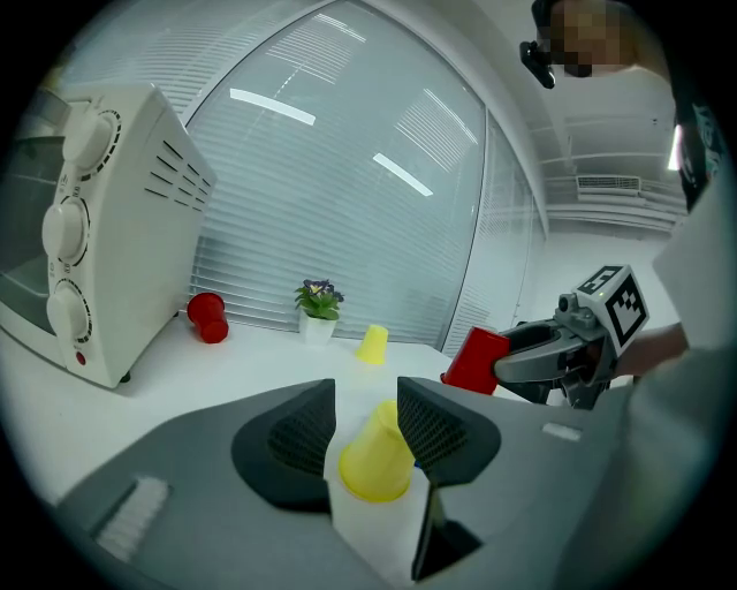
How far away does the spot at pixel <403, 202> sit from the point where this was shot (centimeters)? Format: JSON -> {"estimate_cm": 52.8}
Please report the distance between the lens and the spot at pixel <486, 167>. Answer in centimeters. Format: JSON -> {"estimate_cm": 70.9}
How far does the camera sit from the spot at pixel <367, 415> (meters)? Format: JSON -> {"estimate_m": 0.210}
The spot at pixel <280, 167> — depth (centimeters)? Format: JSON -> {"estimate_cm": 33.5}
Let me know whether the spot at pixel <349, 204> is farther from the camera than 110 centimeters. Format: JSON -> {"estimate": false}
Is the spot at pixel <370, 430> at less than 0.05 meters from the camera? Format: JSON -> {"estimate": false}
